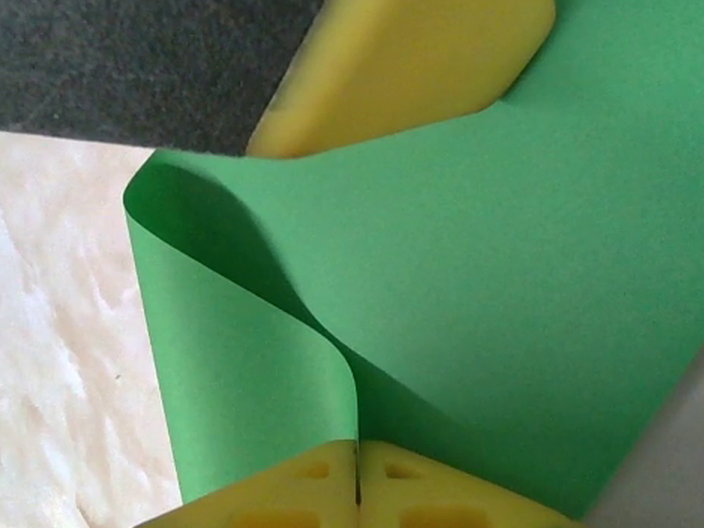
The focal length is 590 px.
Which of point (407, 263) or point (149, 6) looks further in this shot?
point (407, 263)

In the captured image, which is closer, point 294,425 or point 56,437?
point 294,425

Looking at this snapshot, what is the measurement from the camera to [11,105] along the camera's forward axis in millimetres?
51

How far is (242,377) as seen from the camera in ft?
0.350

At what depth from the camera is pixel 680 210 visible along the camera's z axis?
6.9 centimetres

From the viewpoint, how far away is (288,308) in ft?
0.339

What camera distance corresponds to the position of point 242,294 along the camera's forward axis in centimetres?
10.6

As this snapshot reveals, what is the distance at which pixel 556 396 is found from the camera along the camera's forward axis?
0.258 feet

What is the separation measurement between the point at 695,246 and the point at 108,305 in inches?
4.63

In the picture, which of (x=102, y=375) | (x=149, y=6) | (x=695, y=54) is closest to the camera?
(x=149, y=6)

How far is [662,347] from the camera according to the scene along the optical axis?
7.1 cm

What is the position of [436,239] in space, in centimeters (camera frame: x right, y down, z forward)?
(1.2, -0.4, 8.7)

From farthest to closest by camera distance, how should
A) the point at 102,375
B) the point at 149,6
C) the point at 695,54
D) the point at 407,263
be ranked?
the point at 102,375 > the point at 407,263 > the point at 695,54 > the point at 149,6

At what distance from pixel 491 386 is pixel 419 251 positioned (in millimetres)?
22

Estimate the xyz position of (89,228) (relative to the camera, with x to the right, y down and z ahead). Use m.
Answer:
(-0.062, -0.008, 0.138)

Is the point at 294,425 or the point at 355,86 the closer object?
the point at 355,86

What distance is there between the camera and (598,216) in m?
0.074

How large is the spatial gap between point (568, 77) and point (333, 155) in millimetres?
38

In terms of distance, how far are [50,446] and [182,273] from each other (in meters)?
0.076

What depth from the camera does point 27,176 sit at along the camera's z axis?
154 millimetres

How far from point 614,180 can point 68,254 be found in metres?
0.125

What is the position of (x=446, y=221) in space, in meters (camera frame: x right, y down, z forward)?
(0.014, -0.006, 0.086)
